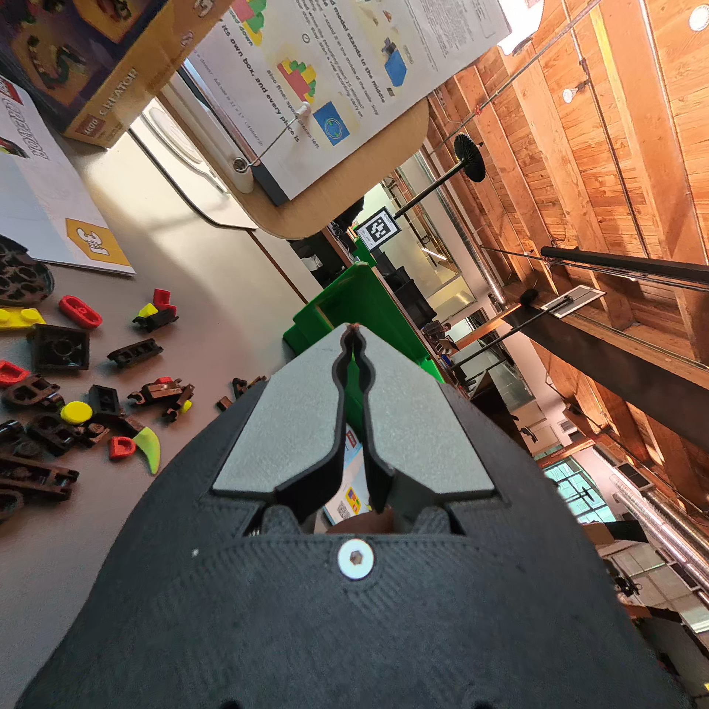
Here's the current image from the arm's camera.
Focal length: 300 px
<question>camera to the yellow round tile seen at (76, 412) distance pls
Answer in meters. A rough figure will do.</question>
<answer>Approx. 0.10 m</answer>
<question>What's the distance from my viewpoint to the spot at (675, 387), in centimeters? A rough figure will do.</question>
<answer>Approx. 351 cm</answer>
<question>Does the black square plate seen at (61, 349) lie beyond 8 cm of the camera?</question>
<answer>Yes</answer>
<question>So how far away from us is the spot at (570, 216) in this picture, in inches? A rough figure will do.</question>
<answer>Approx. 156 in</answer>
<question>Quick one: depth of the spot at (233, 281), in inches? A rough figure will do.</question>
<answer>Approx. 11 in</answer>
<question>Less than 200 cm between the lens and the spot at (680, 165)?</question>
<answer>No</answer>
